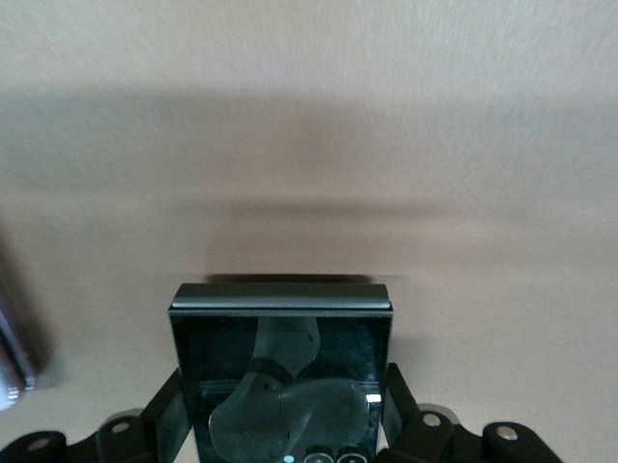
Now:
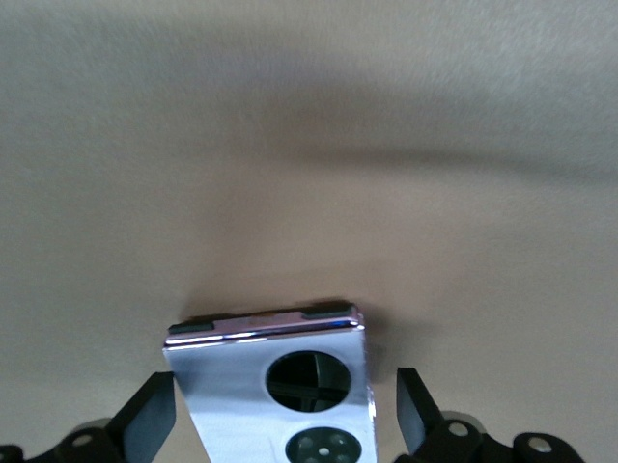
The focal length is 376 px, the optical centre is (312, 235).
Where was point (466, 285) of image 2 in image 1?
[17, 174]
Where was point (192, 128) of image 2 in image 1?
out of view
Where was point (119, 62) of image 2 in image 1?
out of view
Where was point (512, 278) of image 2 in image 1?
[60, 161]
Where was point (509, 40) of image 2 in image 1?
out of view
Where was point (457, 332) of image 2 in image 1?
[40, 233]
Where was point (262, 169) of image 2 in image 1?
out of view
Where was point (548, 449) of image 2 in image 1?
on the gripper
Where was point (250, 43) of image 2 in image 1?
out of view
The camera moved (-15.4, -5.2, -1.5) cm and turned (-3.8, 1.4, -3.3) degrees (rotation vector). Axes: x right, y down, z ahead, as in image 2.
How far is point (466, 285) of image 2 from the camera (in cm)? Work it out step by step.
In image 1: (17, 174)
Lens distortion: small
Without the rotation = (17, 174) rotated by (3.8, -1.4, 3.3) degrees = (2, 129)
Shift in x = 2 - 466 = -464 px
Pixels from centre = 2 - 312 = -310 px
Depth = (focal length × move right - pixels from centre × move ahead) / shift = (376 × (-15.4) - (-310) × (-1.5)) / (-464) = (-5790.4 - 465) / (-464) = -6255.4 / (-464) = 13.5 cm
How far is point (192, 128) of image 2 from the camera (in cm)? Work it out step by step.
In image 1: out of view, so can't triangulate
Depth ≈ 11.0 cm
